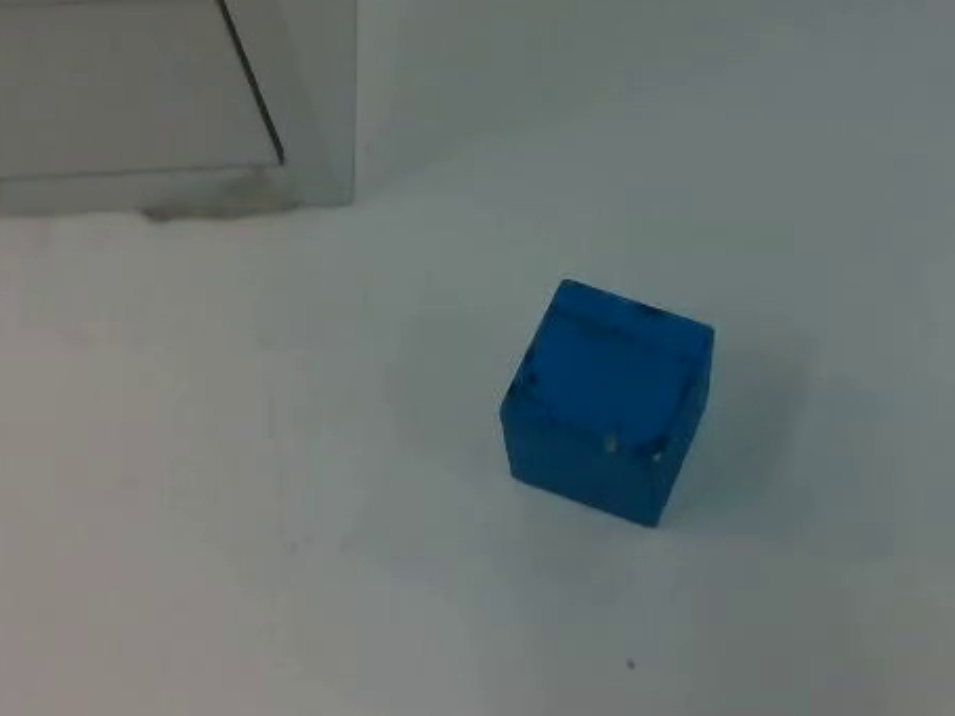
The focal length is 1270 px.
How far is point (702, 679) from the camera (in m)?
0.386
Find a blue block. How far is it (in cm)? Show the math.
Location: (607, 397)
Edge pixels: (569, 497), (640, 302)
Size in the image = sqrt((640 - 569)**2 + (497 - 302)**2) = 208 px
Actual size ~ 6.6 cm
Distance from the camera = focal length * actual size / size in the image = 1270 * 6.6 / 208 = 40.3 cm
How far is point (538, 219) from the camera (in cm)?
45.9
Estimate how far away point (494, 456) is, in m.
0.418
